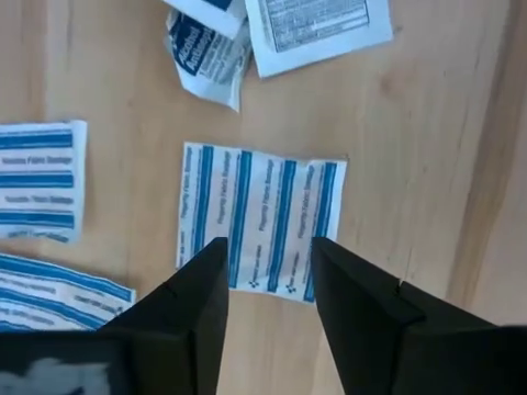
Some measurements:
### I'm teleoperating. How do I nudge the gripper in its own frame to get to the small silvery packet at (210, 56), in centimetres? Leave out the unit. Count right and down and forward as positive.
(-2.4, -5.8, 5.2)

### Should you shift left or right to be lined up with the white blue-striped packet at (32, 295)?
left

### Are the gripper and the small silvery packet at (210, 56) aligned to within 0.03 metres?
No.

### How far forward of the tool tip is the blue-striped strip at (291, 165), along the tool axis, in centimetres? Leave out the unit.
4.1

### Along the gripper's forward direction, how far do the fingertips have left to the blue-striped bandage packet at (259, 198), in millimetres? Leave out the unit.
41

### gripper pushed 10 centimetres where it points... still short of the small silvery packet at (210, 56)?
No.

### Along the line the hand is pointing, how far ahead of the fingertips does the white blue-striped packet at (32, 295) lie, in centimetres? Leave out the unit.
4.9

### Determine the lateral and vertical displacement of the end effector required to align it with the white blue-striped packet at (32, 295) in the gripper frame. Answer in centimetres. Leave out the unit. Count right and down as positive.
(-11.4, 5.0)

